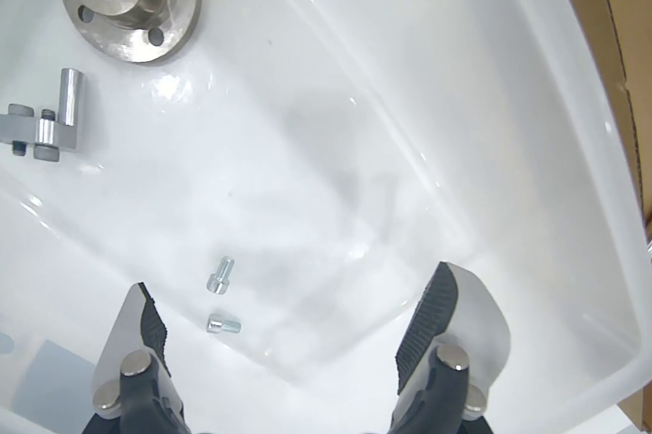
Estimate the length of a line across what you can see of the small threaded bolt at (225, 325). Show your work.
Real size ≈ 2.3 cm
Edges: (208, 322), (240, 329)
Size in pixels = sqrt((240 - 208)^2 + (329 - 322)^2) = 33 px
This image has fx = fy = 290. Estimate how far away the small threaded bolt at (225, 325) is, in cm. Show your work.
Distance from the camera = focal length * real size / size in pixels = 290 * 2.3 / 33 = 20.2 cm
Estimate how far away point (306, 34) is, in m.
0.125
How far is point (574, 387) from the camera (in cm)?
26.1
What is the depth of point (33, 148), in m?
0.129
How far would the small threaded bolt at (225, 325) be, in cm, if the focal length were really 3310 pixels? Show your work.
Distance from the camera = focal length * real size / size in pixels = 3310 * 2.3 / 33 = 230.7 cm
